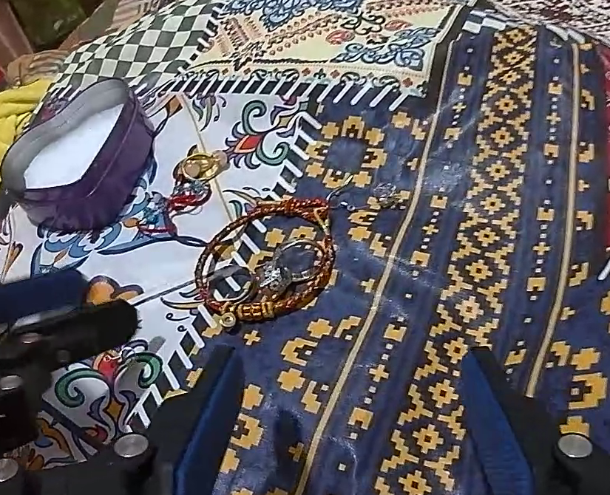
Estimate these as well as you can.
Quick one: how much further out is the surface at [211, 224] than the surface at [41, 354]? A rough figure will do. Say it as you would aloud. Answer: Nine centimetres
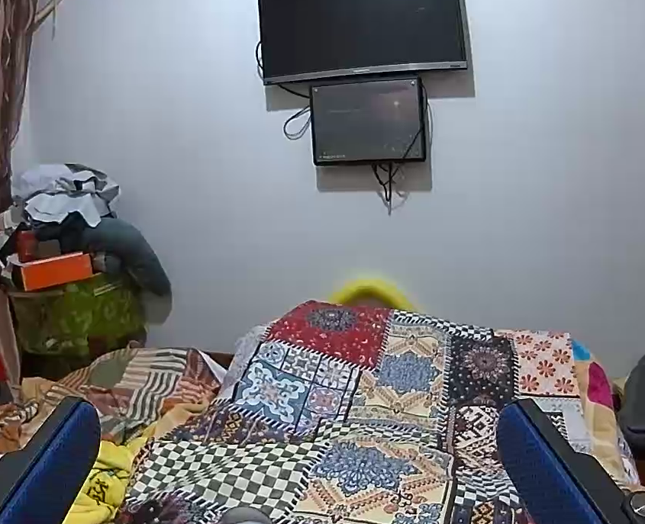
Quick one: how much further out is the surface at [127, 63] than the surface at [339, 81]? A rough figure will do. Say it as you would aloud. Answer: Twenty-seven centimetres
